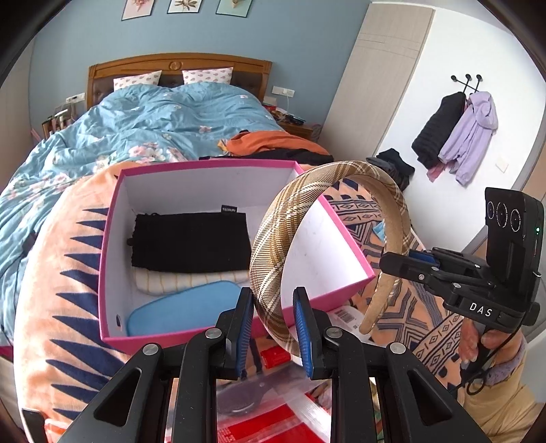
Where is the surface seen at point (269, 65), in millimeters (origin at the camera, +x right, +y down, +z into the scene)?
(-49, -1622, 1447)

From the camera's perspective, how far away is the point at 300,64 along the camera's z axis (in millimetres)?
1534

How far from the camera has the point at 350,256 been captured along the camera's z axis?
0.864 feet

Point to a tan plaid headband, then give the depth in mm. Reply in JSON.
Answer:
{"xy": [273, 259], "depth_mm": 98}

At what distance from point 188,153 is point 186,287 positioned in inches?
24.93

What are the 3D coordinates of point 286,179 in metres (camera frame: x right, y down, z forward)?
(0.021, -0.112, 0.369)

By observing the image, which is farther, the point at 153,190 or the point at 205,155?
the point at 205,155

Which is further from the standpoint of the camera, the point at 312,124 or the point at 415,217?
the point at 312,124

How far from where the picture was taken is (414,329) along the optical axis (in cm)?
31.5

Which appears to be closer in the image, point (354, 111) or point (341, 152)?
point (354, 111)

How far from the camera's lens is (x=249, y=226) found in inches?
14.33

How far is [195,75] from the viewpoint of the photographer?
4.040 ft

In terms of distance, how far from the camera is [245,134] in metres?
0.82

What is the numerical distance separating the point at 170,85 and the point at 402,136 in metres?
1.98

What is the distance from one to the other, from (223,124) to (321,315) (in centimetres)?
112.6

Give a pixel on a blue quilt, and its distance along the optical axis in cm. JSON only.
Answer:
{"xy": [143, 123], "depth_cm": 75.6}

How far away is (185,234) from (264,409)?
0.24 meters

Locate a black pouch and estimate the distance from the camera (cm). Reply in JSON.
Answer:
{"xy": [191, 242], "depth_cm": 27.6}

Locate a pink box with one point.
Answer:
(185,336)

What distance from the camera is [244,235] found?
313mm

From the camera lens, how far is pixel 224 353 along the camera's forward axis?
7.2 centimetres

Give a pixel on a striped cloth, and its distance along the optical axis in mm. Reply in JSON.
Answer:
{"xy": [191, 281], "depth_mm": 260}
